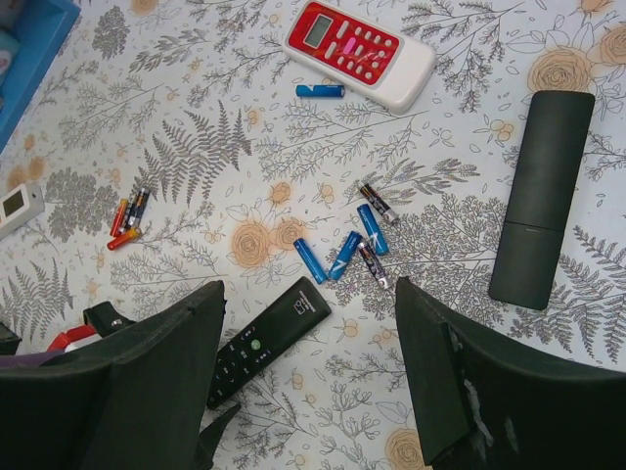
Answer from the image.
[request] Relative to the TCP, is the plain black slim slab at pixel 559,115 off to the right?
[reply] Yes.
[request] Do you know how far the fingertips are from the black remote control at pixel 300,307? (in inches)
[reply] 7.0 inches.
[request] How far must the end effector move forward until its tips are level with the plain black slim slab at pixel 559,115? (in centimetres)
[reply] 15.1 centimetres.
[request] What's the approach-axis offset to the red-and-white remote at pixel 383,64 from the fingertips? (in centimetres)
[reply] 22.1 centimetres.
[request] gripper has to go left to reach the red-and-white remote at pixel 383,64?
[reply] No.
